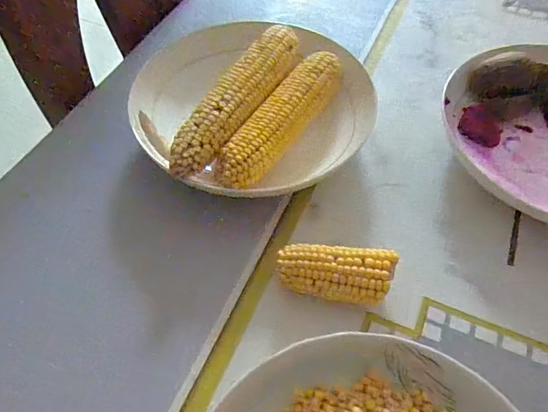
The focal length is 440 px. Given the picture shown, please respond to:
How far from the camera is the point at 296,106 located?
35.4cm

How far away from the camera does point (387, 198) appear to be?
364 millimetres

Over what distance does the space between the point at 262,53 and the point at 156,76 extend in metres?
0.102

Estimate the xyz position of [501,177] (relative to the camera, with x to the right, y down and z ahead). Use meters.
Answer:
(0.190, -0.024, 0.365)

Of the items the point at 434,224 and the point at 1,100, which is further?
the point at 1,100

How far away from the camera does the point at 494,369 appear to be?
0.936ft

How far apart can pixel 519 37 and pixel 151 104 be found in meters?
0.416

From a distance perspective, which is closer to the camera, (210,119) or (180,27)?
(210,119)

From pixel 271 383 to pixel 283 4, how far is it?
431 millimetres

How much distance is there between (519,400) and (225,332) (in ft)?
0.630

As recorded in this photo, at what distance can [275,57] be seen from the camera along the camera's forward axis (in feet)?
1.259

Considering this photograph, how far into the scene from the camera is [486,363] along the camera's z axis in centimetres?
28.7

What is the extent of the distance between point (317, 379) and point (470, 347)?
113mm

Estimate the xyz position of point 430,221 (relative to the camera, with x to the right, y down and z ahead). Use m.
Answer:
(0.125, 0.013, 0.349)

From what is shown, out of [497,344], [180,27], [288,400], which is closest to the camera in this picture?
[288,400]

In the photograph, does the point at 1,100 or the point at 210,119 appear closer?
the point at 210,119

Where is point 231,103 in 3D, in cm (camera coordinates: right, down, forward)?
(-3.4, -8.1, 34.4)

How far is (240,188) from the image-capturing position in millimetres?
321

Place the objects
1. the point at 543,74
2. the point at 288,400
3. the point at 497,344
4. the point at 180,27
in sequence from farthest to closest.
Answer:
the point at 180,27, the point at 543,74, the point at 497,344, the point at 288,400

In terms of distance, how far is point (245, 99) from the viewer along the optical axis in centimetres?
35.2

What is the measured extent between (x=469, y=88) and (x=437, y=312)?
207mm

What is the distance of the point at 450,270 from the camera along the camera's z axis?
0.325 meters

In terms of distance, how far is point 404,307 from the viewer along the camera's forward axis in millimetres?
307
